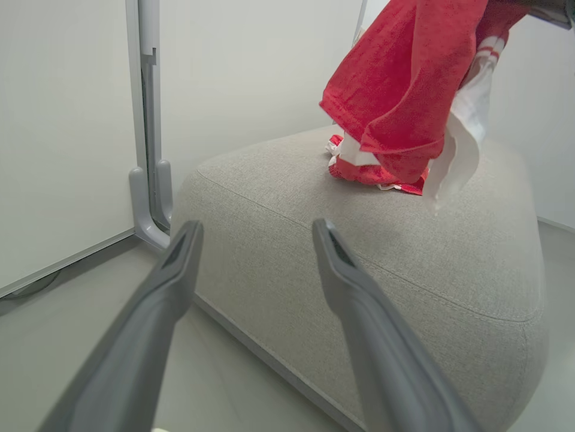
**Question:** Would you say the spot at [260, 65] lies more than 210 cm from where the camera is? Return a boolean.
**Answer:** False

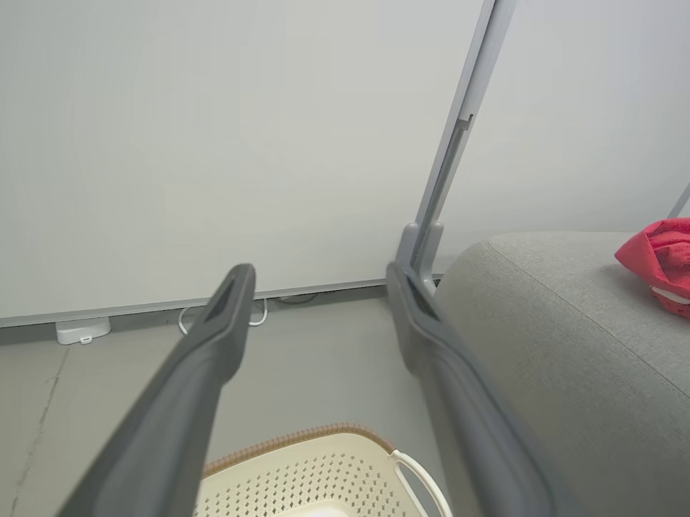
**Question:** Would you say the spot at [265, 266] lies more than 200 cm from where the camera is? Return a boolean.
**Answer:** False

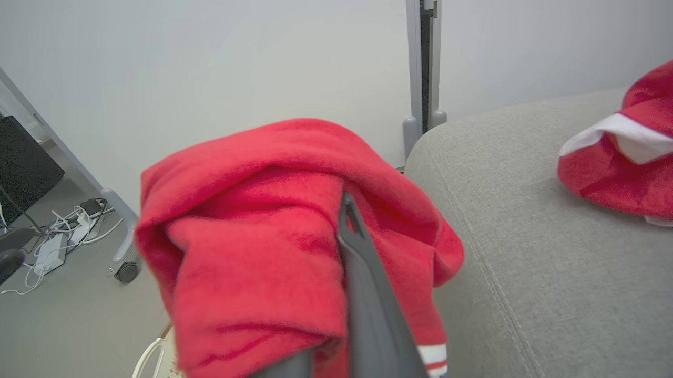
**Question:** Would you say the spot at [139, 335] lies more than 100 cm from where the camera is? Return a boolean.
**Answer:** False

